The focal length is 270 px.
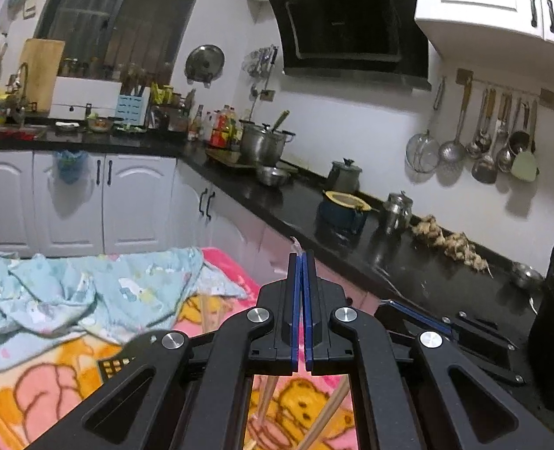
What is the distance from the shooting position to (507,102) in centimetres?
62.7

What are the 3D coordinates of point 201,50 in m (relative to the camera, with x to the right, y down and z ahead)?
(-0.561, -1.211, 1.570)

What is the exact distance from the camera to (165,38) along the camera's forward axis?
1.49 metres

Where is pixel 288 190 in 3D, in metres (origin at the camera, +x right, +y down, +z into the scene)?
(0.047, -0.136, 1.063)

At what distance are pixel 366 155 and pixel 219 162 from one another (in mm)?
686

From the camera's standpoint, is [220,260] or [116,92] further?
[116,92]

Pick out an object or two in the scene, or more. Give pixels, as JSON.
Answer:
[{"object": "basket", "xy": [115, 365]}]

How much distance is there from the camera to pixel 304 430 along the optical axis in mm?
351

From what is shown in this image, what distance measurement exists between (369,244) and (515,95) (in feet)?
2.60

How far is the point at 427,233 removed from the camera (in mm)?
790

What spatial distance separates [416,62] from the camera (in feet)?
2.62

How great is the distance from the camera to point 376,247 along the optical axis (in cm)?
70.5

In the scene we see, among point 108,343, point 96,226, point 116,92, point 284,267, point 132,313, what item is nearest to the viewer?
point 108,343

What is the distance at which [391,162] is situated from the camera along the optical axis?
41.70 inches

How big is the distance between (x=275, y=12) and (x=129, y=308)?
5.035 feet

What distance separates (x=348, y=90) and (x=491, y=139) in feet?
2.42

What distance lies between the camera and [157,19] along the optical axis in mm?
1391

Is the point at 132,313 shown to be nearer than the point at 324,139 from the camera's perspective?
Yes
